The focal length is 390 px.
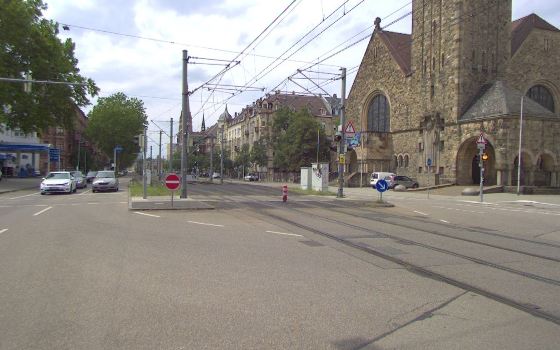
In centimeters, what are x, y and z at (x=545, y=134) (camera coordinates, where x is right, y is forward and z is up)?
(2402, 3785, 358)

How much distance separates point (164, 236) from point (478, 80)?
4201 cm

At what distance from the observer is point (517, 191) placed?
3542cm

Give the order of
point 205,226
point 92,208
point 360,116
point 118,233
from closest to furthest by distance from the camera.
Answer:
point 118,233
point 205,226
point 92,208
point 360,116

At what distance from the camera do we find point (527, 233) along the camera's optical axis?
1065cm

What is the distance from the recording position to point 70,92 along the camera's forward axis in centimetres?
3885

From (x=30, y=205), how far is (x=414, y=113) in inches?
1655

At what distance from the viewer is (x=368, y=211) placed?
15061 mm

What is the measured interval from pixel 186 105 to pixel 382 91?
39.4 m

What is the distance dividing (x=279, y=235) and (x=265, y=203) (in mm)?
8973

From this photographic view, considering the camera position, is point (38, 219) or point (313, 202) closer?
point (38, 219)

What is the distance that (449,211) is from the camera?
16302 millimetres

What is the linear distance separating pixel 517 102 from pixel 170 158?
3550 cm

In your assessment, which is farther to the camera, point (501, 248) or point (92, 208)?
point (92, 208)

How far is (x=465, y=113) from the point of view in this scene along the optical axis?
4125 centimetres

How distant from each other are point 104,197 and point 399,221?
14.8m

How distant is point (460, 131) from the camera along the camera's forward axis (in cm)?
4121

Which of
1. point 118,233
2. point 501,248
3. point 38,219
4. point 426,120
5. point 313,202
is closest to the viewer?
point 501,248

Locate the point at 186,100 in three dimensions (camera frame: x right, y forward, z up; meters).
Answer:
(-4.87, 19.86, 3.73)

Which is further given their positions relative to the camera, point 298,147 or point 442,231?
point 298,147

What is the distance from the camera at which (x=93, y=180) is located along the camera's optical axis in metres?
25.8

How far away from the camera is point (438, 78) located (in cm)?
4398

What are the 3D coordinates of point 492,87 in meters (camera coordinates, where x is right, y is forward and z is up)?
(21.18, 41.25, 8.48)
